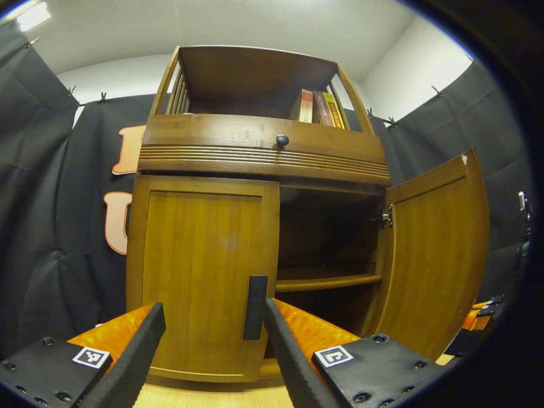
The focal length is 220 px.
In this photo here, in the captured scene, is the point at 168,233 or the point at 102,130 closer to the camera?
the point at 168,233

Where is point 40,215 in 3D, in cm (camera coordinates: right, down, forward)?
(-98.0, 5.4, 50.2)

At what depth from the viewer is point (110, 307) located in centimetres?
69.0

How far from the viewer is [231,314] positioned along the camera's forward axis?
359 mm

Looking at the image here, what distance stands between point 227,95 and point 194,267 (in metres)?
0.854

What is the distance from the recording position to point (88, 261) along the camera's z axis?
2.287 ft

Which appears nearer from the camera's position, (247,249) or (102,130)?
(247,249)

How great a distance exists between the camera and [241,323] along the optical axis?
1.181ft

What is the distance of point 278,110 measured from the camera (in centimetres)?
93.6

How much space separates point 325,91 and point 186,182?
0.806 meters

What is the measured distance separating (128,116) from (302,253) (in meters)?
1.149

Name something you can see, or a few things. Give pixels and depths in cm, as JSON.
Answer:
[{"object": "wooden shoe cabinet", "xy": [254, 158], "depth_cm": 42.5}, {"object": "dark knob", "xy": [282, 140], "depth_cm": 42.6}, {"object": "black vertical handle", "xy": [255, 306], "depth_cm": 33.8}]

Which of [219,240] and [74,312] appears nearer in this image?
[219,240]

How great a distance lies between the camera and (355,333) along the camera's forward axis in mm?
464

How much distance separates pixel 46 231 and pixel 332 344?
1097mm

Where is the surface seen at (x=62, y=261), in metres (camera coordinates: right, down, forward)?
(-0.930, 0.312, 0.578)

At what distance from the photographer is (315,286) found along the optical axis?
1.362 ft

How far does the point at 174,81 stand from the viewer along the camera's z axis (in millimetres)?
594
